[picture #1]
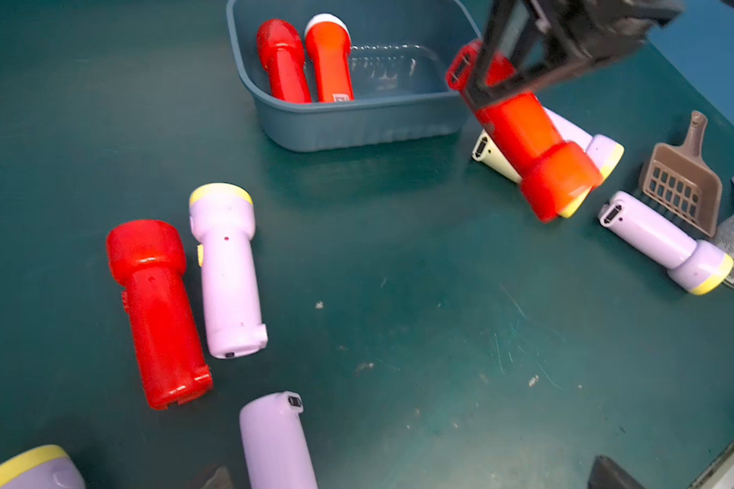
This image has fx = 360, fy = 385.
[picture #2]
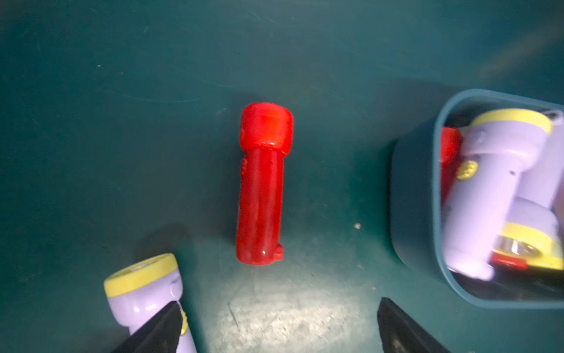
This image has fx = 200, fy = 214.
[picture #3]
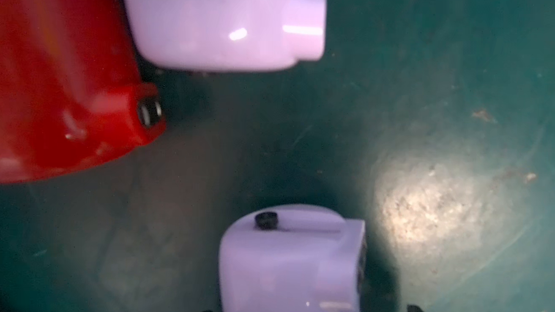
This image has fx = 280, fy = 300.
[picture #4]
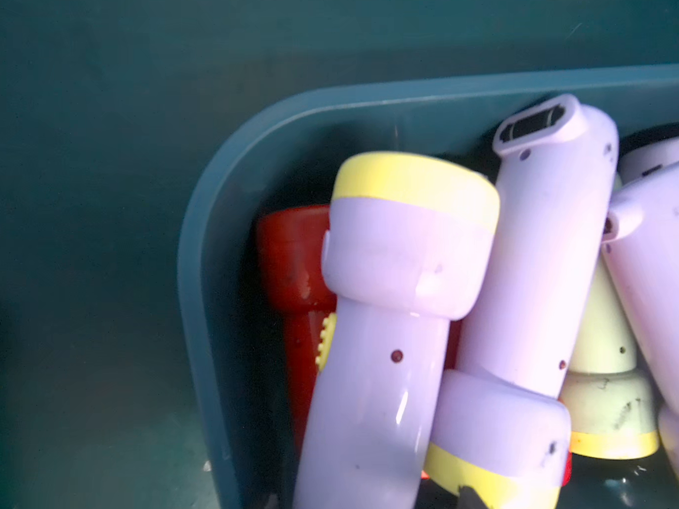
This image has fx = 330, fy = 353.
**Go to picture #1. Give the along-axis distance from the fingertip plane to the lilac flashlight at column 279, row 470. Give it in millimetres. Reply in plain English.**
About 69 millimeters, forward only.

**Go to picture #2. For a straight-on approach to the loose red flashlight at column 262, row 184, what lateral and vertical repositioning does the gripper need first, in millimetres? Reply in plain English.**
It needs 14 millimeters to the left and 18 millimeters up.

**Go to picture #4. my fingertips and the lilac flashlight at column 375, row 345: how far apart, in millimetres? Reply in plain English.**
The gap is 39 millimeters.

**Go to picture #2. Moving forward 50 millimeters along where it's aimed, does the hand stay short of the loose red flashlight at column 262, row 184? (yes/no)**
Yes.

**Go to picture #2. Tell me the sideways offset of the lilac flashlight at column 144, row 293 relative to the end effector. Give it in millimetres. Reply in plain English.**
Estimate: 90 millimeters to the left.

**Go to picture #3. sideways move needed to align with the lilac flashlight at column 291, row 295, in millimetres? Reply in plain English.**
That's 5 millimeters to the left.

